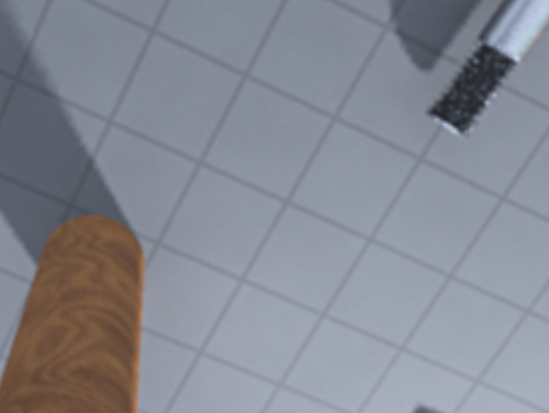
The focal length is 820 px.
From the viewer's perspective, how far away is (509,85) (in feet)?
0.68

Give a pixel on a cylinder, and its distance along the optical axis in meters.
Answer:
[66,404], 0.133 meters

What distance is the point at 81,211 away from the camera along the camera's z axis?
0.20 m

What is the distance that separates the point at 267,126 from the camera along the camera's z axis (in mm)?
203

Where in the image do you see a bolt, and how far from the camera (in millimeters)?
[523, 18], 184 millimeters

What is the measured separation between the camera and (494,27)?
0.612ft

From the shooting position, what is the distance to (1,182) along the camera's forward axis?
0.20 m

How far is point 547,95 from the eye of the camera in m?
0.21

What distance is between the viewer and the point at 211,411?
0.23 m

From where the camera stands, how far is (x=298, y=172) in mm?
209
